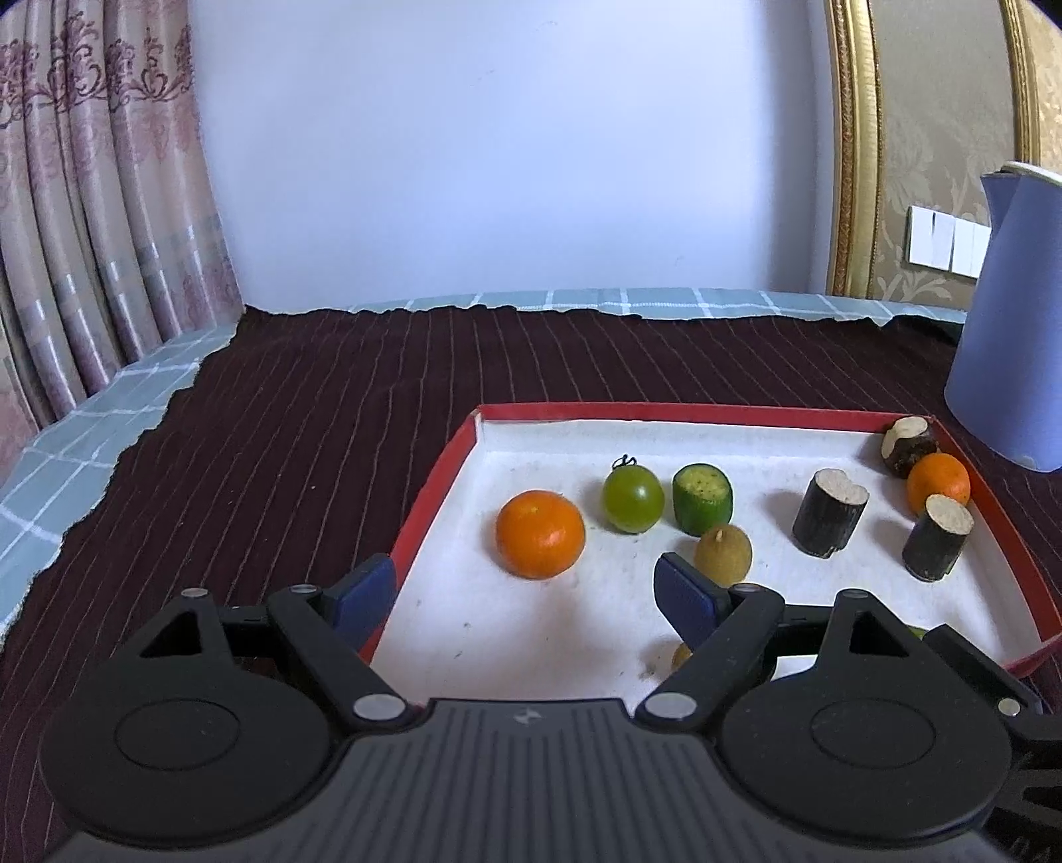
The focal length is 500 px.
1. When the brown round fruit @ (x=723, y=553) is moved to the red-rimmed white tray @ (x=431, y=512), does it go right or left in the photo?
left
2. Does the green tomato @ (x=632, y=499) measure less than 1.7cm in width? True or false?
false
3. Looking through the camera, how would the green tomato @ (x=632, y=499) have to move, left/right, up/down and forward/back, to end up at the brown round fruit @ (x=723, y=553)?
3.0cm to the right; 1.8cm down; 4.7cm back
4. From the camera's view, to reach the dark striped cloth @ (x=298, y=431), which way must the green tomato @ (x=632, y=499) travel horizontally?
left
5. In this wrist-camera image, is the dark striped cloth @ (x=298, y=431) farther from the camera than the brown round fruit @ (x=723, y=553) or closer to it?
farther
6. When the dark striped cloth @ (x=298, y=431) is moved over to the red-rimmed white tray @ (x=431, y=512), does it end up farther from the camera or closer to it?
closer
